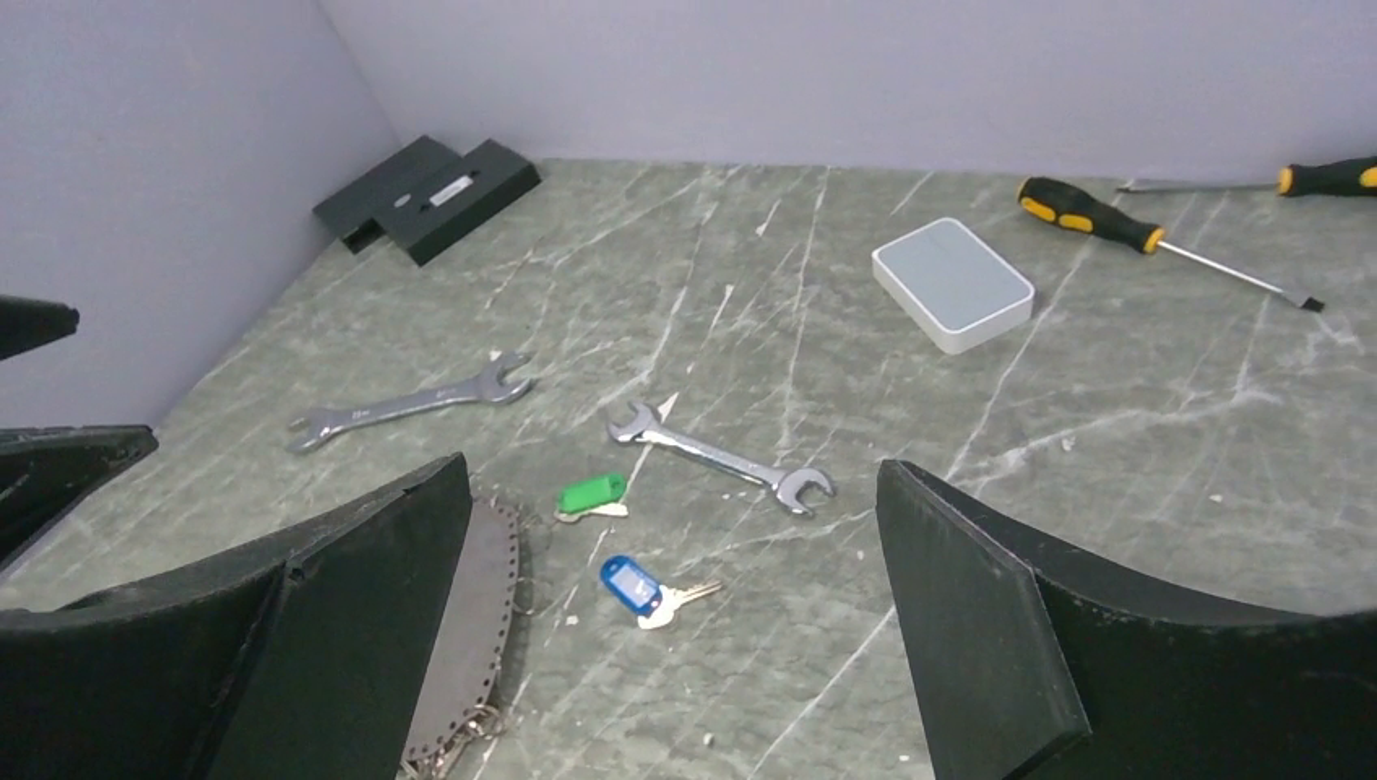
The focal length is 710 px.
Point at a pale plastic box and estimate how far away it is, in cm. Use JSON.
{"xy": [963, 293], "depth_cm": 48.2}
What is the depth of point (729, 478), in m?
0.463
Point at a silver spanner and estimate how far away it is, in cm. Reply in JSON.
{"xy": [479, 389], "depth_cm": 57.3}
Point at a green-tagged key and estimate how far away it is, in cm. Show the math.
Position in the image: (595, 491)
Edges: (557, 505), (624, 483)
Span in the image = sqrt((624 - 557)^2 + (505 - 483)^2) = 71 px
Physical span ≈ 4.9 cm
Depth = focal length * physical span / span in the image = 710 * 4.9 / 71 = 49.0 cm
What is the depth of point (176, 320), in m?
0.694
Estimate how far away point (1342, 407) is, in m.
0.388
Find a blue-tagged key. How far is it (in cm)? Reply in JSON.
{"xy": [634, 585], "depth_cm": 42.9}
